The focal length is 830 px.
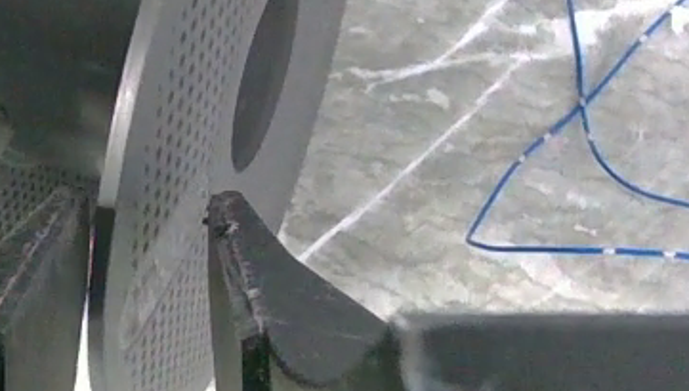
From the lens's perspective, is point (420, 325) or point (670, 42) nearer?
point (420, 325)

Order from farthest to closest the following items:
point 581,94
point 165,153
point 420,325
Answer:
point 581,94 > point 165,153 > point 420,325

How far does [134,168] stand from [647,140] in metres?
0.22

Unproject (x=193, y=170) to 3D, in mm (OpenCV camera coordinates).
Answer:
(-30, -5, 163)

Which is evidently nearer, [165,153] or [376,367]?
[376,367]

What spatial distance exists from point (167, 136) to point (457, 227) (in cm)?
18.4

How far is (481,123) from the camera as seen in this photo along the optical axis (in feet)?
1.03

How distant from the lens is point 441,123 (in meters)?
0.32

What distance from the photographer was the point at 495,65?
0.32m

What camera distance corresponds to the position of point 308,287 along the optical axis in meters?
0.10

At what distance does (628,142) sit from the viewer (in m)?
0.31

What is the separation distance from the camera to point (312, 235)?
31.7 centimetres

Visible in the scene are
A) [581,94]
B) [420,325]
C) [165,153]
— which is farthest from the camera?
[581,94]

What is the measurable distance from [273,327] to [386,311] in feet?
0.76

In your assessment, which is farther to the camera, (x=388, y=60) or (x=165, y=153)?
(x=388, y=60)

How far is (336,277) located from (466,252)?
47 mm

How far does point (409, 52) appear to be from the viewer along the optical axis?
319 mm

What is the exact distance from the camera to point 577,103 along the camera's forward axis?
31.3 cm

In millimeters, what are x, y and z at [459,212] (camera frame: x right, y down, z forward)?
(39, 5, 314)

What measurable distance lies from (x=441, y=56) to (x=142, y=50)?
205 millimetres

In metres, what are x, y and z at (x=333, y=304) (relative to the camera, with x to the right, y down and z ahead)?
(-0.002, 0.012, 0.093)

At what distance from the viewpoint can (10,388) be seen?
7.8 cm

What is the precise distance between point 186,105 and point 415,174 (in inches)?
6.93
